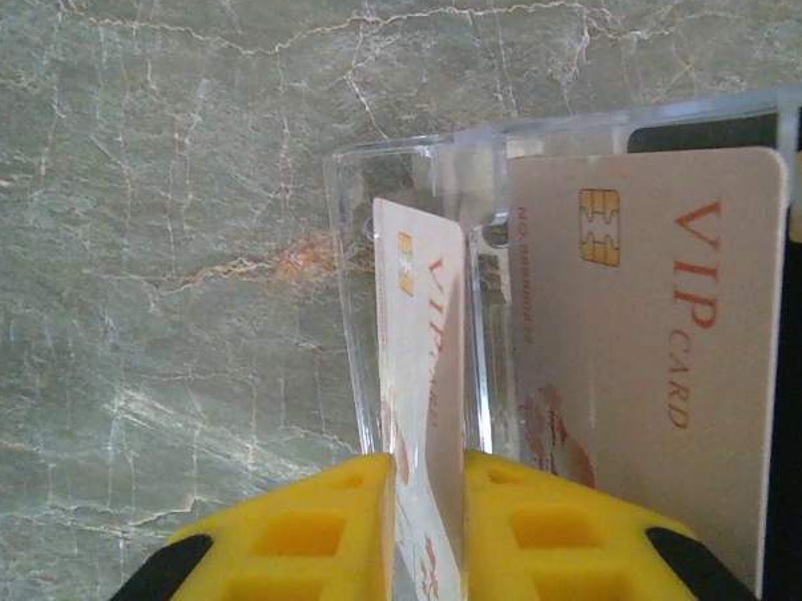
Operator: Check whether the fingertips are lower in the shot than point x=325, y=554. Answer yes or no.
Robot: No.
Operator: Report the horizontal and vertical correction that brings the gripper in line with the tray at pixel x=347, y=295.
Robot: 0.019m to the left and 0.012m up.
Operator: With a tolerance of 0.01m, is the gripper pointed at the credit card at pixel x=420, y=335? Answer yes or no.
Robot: No.
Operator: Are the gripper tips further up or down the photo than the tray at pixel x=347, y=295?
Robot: Down.
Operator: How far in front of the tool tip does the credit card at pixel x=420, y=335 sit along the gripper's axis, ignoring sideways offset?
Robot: Roughly 0.007m.
